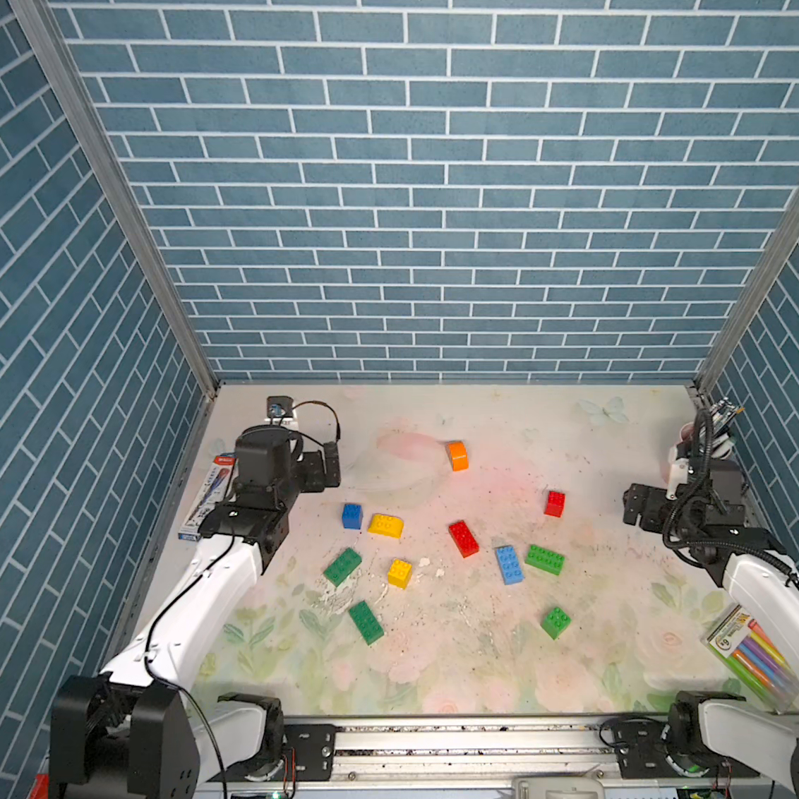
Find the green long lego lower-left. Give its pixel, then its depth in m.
(362, 615), 0.873 m
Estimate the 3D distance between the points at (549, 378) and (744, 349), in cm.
42.3
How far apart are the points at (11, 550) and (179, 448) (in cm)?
48.5
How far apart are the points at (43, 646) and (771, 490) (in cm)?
128.1
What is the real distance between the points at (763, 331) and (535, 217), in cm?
53.5
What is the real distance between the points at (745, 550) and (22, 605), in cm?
92.6
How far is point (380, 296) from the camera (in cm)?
108.7
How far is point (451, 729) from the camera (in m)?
0.786
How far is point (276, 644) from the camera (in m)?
0.857
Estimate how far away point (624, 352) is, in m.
1.212
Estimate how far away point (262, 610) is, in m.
0.894
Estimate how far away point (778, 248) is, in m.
0.981
